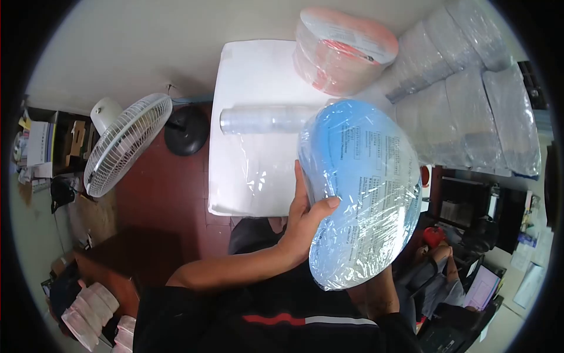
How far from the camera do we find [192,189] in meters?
1.208

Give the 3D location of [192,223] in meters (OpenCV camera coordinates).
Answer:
(-0.733, 0.302, 1.276)

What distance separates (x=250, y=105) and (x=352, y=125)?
350 millimetres

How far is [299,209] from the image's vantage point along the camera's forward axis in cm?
27.4

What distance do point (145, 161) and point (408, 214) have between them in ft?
5.288

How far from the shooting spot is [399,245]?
25.2 centimetres

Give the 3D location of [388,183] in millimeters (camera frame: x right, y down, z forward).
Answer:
(161, -3, 246)

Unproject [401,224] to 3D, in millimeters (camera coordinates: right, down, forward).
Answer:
(196, 65, 251)

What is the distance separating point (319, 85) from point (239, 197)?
427 millimetres

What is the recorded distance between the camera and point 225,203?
20.08 inches

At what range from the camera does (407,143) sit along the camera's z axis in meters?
0.252

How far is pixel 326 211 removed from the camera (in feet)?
0.730

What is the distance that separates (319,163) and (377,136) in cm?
10.5

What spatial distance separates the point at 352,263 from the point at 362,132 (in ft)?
0.648

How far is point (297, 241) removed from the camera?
0.237 meters

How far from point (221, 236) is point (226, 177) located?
929 mm

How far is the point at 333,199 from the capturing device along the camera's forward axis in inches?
8.98

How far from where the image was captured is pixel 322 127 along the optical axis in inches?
9.44
